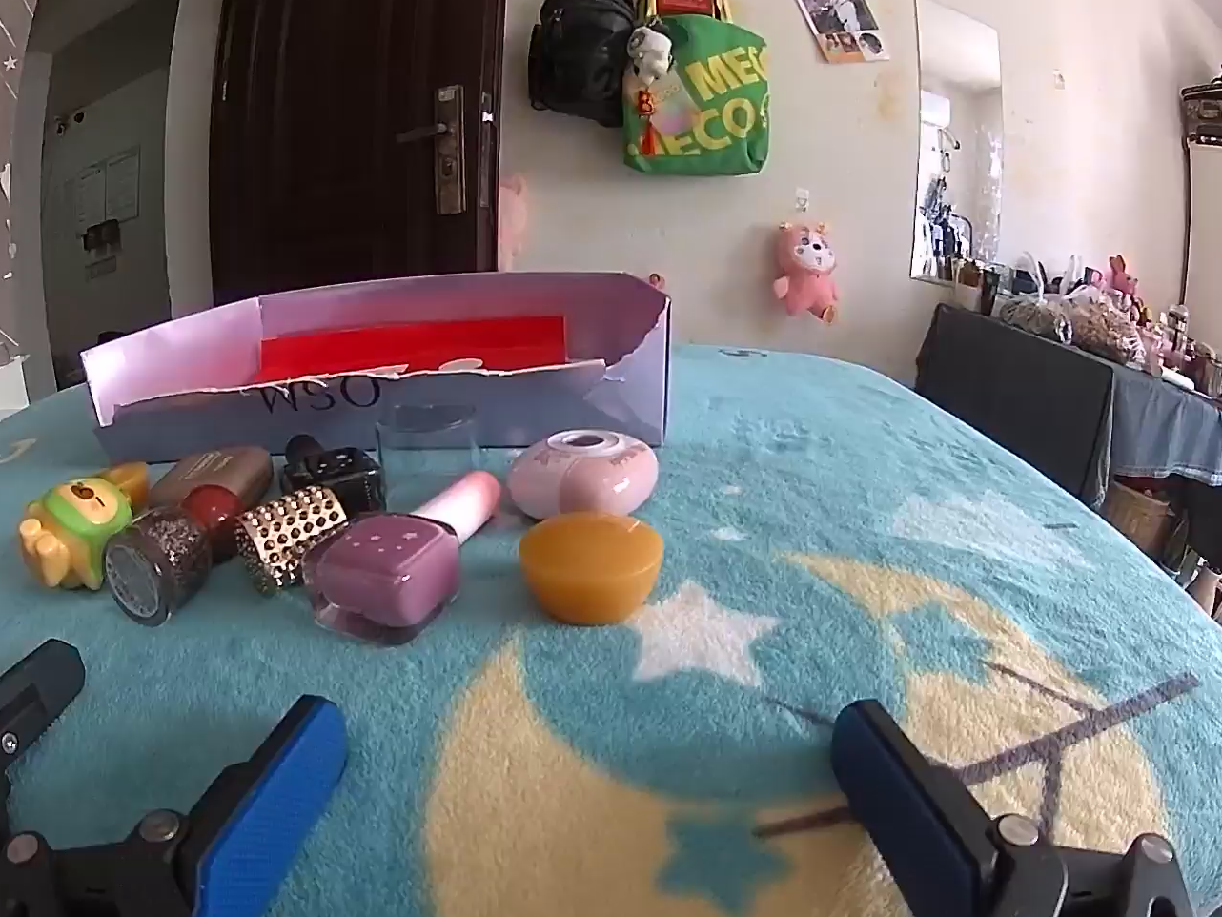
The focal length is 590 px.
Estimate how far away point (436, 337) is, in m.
0.426
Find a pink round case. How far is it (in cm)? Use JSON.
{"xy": [585, 468], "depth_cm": 18.4}
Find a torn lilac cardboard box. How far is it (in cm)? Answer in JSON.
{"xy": [172, 412], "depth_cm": 22.8}
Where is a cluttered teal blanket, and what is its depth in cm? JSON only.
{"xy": [585, 872], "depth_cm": 8.6}
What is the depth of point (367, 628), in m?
0.143
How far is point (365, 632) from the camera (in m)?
0.142
